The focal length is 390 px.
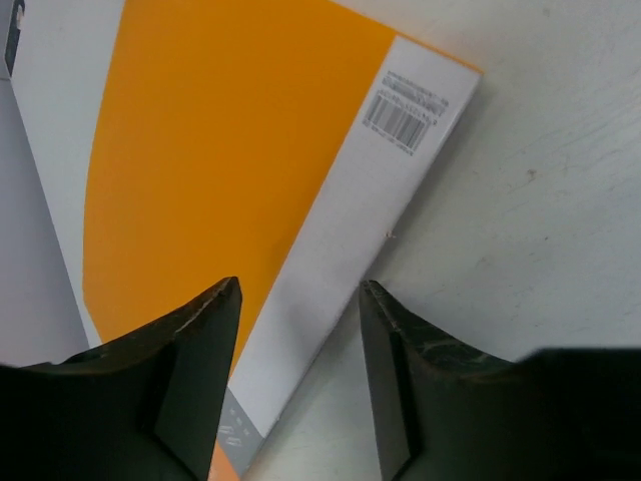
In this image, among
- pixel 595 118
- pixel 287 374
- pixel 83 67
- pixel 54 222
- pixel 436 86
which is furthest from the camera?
pixel 54 222

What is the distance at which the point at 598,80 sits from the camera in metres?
0.104

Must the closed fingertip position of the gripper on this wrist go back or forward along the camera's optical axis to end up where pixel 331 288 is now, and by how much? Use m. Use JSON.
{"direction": "forward", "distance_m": 0.023}

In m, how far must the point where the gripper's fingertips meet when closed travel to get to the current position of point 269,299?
0.052

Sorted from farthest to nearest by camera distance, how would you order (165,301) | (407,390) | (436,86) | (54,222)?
(54,222) → (165,301) → (436,86) → (407,390)

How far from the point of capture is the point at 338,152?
16.1cm

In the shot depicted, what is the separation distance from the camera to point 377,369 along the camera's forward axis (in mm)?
102

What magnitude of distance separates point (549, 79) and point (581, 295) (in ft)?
0.204

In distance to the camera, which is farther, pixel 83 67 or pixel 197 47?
pixel 83 67

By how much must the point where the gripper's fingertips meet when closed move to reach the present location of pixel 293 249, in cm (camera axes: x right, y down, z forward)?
(-0.3, -1.5, 3.2)

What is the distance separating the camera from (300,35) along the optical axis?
16.8 centimetres

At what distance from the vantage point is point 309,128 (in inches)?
6.61

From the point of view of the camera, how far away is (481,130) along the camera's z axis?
125mm

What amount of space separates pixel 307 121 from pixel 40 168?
16.49 inches

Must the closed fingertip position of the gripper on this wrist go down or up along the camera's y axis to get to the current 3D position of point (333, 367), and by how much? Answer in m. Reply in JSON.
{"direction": "down", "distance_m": 0.040}

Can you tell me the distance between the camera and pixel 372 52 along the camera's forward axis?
0.146m

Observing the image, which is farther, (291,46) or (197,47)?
(197,47)

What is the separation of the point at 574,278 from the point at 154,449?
116 mm

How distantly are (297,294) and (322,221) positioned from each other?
0.123 feet

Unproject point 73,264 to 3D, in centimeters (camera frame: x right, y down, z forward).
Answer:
(-25.3, 2.1, 41.2)

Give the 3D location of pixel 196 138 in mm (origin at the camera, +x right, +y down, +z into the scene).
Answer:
(-66, -60, 224)

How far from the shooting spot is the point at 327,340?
181 millimetres

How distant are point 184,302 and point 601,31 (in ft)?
0.779

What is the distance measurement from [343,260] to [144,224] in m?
0.175

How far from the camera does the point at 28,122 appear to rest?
0.459m

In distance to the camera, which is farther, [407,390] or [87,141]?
[87,141]

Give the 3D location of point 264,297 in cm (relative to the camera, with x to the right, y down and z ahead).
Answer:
(-2.4, 2.7, 20.0)
